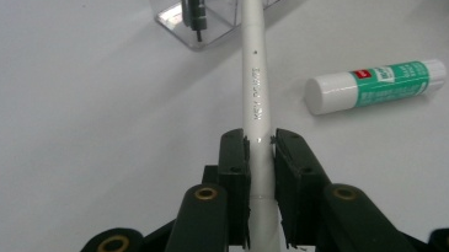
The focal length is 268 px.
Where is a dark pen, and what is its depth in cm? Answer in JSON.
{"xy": [192, 10], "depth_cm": 18.9}
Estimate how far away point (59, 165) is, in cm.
16.0
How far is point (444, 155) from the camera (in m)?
0.178
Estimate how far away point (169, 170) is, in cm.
16.2
